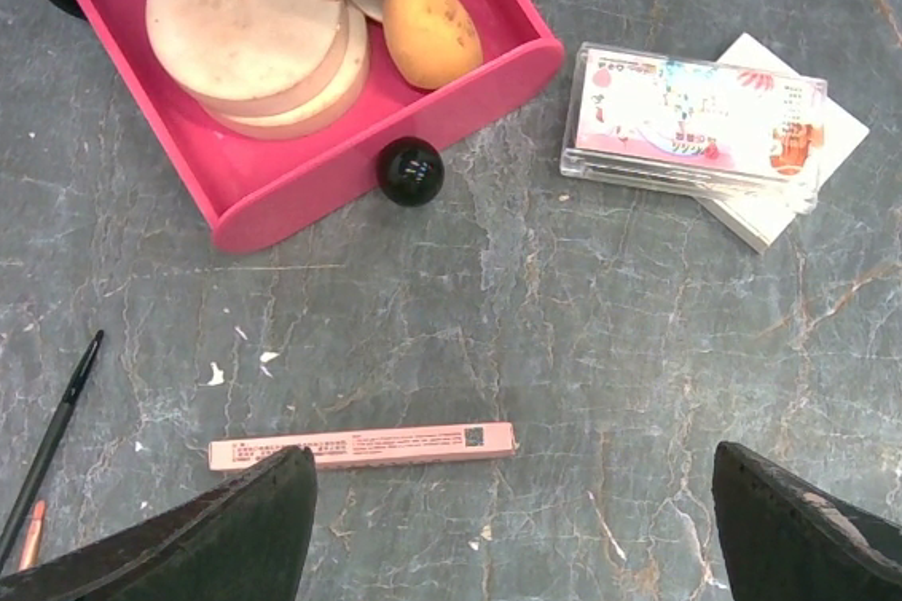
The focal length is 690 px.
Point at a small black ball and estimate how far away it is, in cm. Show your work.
Pixel: (408, 158)
Opposite edges: (386, 147), (434, 196)
Span in pixels = √((434 - 386)² + (196 - 147)²) = 69 px
Actual span ≈ 2.9 cm
Distance = focal length × actual span / span in pixels = 690 × 2.9 / 69 = 29.0 cm
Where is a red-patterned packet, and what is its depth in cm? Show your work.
Pixel: (686, 126)
Opposite edges: (571, 109), (820, 146)
Span in pixels = √((820 - 571)² + (146 - 109)²) = 252 px
Actual span ≈ 11.4 cm
Distance = focal length × actual span / span in pixels = 690 × 11.4 / 252 = 31.2 cm
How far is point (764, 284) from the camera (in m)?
0.329
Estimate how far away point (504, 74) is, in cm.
30.2
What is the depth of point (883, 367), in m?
0.324
